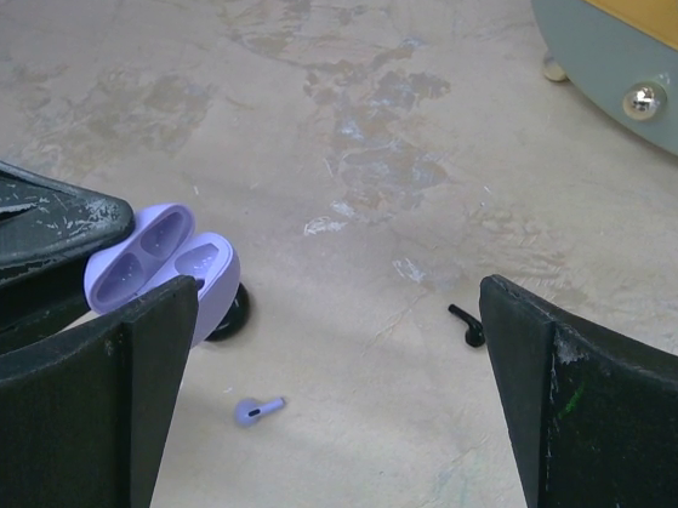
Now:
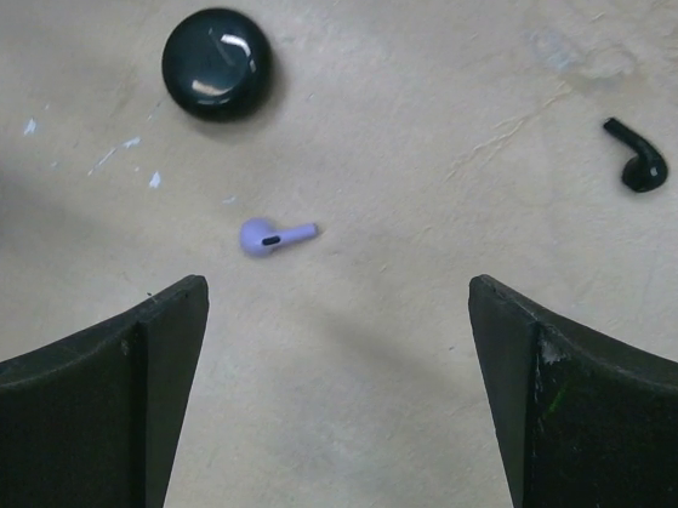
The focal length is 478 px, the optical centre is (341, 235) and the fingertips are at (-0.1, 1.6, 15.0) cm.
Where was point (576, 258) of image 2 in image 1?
[450, 396]
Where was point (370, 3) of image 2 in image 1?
[303, 257]
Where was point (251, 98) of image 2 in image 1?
[238, 323]
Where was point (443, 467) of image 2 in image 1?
out of view
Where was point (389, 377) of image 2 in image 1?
[342, 500]
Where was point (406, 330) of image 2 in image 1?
[350, 463]
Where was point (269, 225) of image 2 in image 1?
[253, 402]
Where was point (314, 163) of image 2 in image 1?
[279, 358]
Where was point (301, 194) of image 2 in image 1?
[272, 380]
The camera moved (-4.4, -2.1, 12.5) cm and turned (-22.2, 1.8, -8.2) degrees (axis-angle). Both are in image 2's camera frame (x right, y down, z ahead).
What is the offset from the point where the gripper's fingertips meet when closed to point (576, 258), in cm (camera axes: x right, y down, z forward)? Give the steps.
Match in image 1: (450, 396)
Lens distortion: small
Without the rotation = (450, 396) rotated by (22.2, -1.8, 8.2) degrees = (419, 217)
Parallax in x = 419 - 576 = -157 px
Pixels from centre = 419 - 341 = 78 px
Depth = (focal length * move right - pixels from centre * move ahead) / parallax = (478 * (-4.4) - 78 * 12.5) / (-157) = (-2103.2 - 975) / (-157) = -3078.2 / (-157) = 19.6 cm
Right of the camera = (x - centre x) * depth / focal length = (576 - 341) * 19.6 / 478 = 9.6 cm
Down from the camera = (y - centre y) * depth / focal length = (258 - 235) * 19.6 / 478 = 0.9 cm
From the fingertips = (right, down, depth) - fingertips = (9.6, 0.9, 19.6) - (-0.1, 1.6, 15.0) = (9.7, -0.7, 4.6) cm
Is that point where the fingertips would close? no
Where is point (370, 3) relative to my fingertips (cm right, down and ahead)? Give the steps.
Match in image 1: (303, 257)
Lens distortion: small
Without the rotation = (303, 257) rotated by (22.2, -1.8, 8.2) degrees = (296, 58)
Parallax in x = 296 - 370 = -74 px
Pixels from centre = 296 - 341 = -45 px
Depth = (focal length * move right - pixels from centre * move ahead) / parallax = (478 * (-4.4) - (-45) * 12.5) / (-74) = (-2103.2 - (-562.5)) / (-74) = -1540.7 / (-74) = 20.8 cm
Right of the camera = (x - centre x) * depth / focal length = (370 - 341) * 20.8 / 478 = 1.3 cm
Down from the camera = (y - centre y) * depth / focal length = (3 - 235) * 20.8 / 478 = -10.1 cm
From the fingertips = (right, down, depth) - fingertips = (1.3, -10.1, 20.8) - (-0.1, 1.6, 15.0) = (1.4, -11.7, 5.8) cm
Is that point where the fingertips would close? no
